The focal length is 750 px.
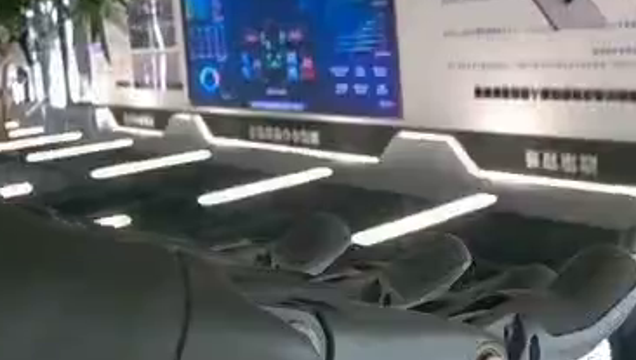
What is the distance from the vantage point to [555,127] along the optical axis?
611.5 centimetres

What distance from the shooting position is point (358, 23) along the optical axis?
779.3 centimetres

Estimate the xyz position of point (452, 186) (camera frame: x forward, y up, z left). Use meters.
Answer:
(7.179, -0.063, -1.304)

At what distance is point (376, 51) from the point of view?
25.206 feet

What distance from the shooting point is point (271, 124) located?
9282 millimetres

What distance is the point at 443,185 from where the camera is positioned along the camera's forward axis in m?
7.261

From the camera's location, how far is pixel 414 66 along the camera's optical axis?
23.906ft

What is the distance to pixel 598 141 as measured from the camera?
5.827m

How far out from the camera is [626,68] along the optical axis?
18.072 feet

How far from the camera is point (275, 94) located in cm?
910.4
